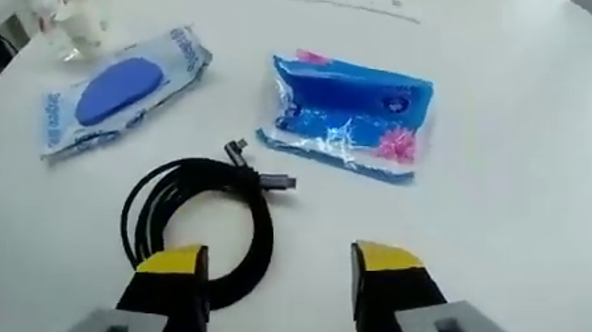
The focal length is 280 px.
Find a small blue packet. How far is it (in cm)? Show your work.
Pixel: (348, 116)
Opposite edges: (334, 163), (357, 65)
Size in the image = √((357 - 334)² + (163 - 65)²) = 101 px
Real size ≈ 8.0 cm
Depth = focal length · real size / size in the image = 280 · 8.0 / 101 = 22.2 cm
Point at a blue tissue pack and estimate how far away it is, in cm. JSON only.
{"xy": [89, 113], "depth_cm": 25.1}
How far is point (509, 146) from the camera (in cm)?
20.3
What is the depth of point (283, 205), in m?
0.195
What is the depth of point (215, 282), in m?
0.160
